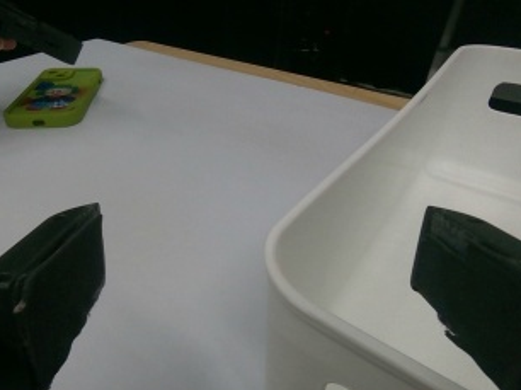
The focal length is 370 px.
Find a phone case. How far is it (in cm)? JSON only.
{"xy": [55, 96], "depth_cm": 40.9}
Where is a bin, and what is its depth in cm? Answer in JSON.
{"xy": [472, 171], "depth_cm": 28.6}
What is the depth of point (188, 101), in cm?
42.2
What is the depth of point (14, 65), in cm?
53.2
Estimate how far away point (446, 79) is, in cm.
22.4
